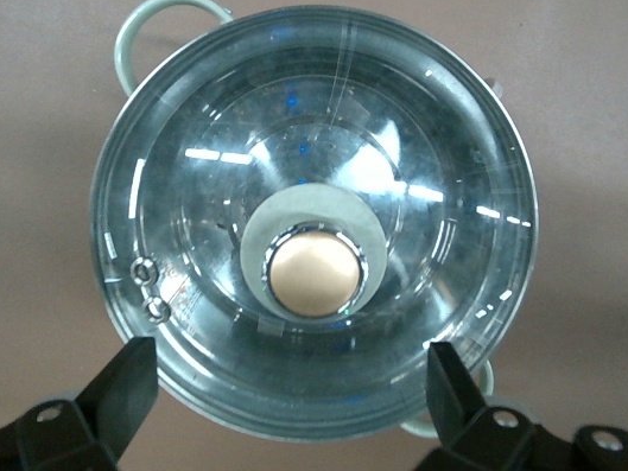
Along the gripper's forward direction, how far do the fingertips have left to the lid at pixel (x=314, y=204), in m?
About 0.049 metres along the axis.

